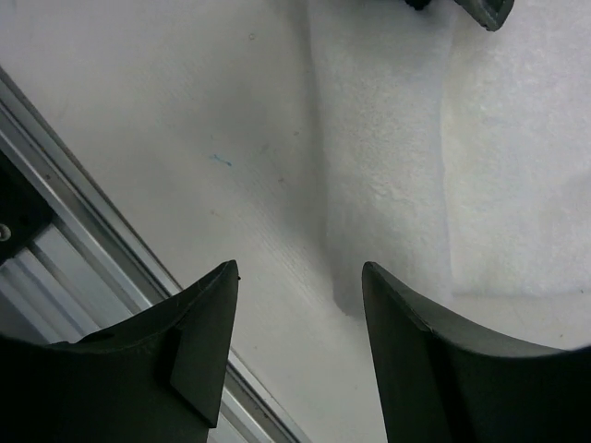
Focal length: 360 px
How far is the aluminium rail at (84,278) from where the picture was taken?
[A] 0.126 m [B] 0.270 m [C] 0.027 m [D] 0.059 m
[B] 0.270 m
How far is the spot at (248,93) from where the picture was taken?
[A] 0.118 m [B] 0.236 m
[B] 0.236 m
How far is the spot at (296,392) from where the picture was taken?
[A] 0.176 m [B] 0.069 m [C] 0.111 m [D] 0.281 m
[D] 0.281 m
How far is the spot at (436,233) from where the picture was taken?
[A] 0.121 m [B] 0.242 m
[B] 0.242 m
How far is the spot at (111,54) from where the picture was taken?
[A] 0.052 m [B] 0.025 m [C] 0.112 m [D] 0.238 m
[D] 0.238 m
How far is the spot at (458,235) from where the picture was taken?
[A] 0.243 m [B] 0.158 m
[A] 0.243 m
Let me know the depth of the spot at (429,270).
[A] 0.247 m [B] 0.357 m
[A] 0.247 m
